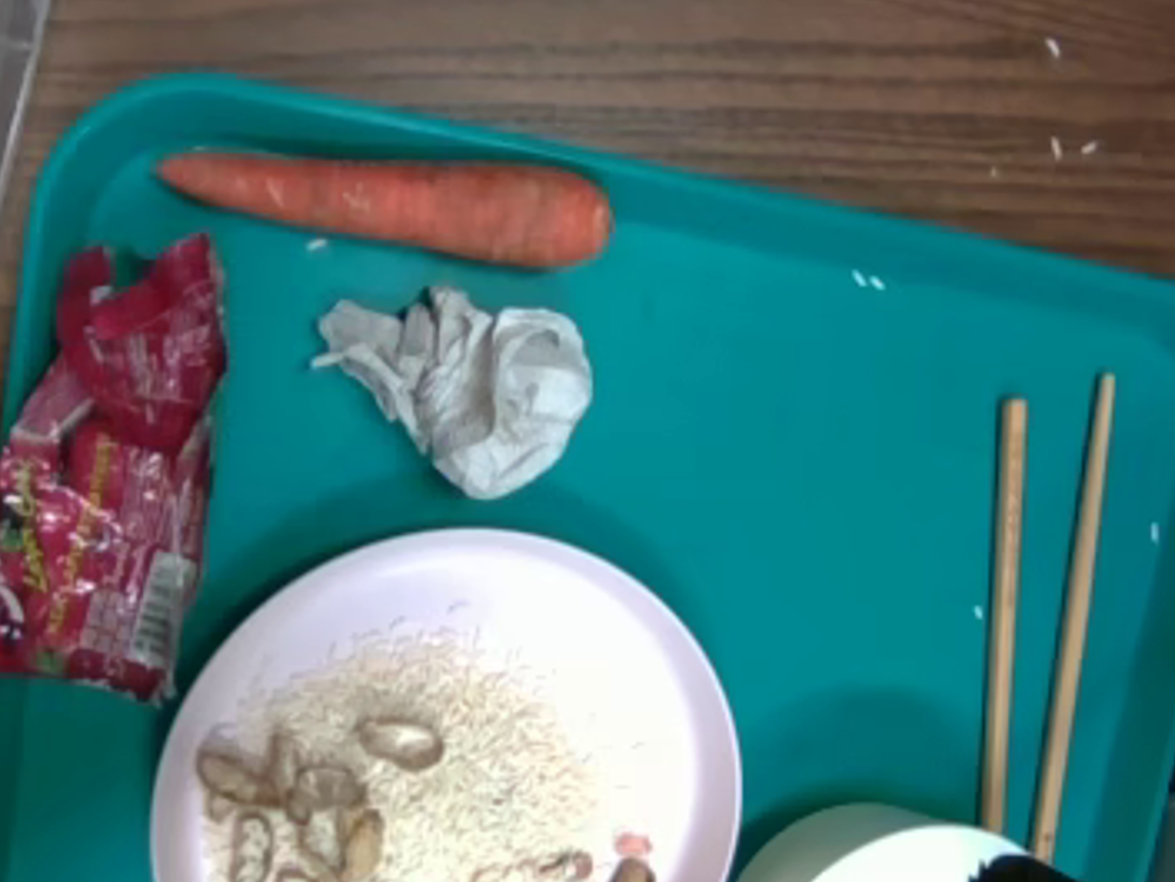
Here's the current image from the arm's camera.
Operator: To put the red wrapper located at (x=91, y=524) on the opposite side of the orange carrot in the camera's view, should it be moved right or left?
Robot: Right.
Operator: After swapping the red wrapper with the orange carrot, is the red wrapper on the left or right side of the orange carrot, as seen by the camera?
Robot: Right.
